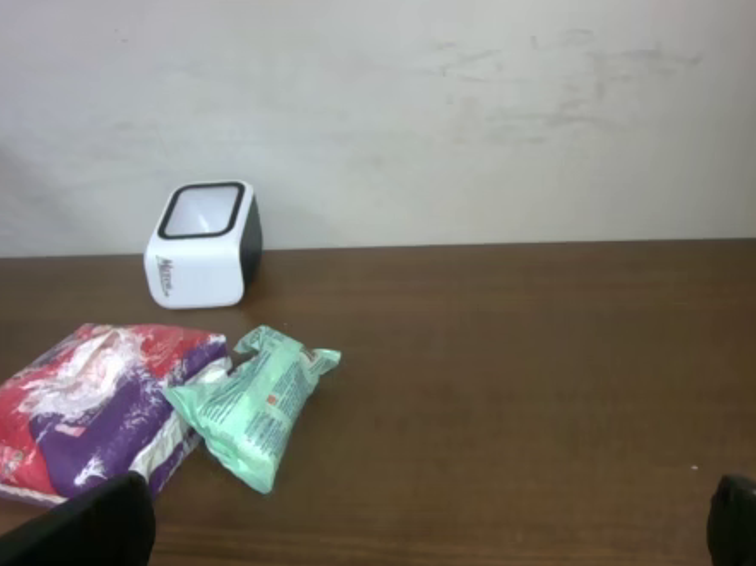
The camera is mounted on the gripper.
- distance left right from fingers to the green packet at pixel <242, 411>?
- Maybe 4.3 inches to the left.
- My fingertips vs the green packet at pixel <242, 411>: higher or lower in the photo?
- The fingertips are lower in the photo.
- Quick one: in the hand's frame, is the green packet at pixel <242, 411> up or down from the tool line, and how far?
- It's 5.0 inches down.
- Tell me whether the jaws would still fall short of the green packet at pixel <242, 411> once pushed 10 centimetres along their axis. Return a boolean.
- true
